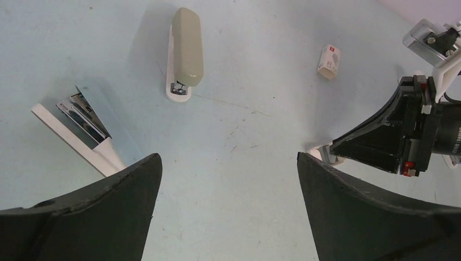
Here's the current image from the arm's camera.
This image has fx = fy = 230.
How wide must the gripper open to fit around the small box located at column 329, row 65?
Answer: 0.033 m
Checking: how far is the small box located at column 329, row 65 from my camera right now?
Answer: 0.389 m
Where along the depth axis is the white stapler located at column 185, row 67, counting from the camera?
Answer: 0.233 m
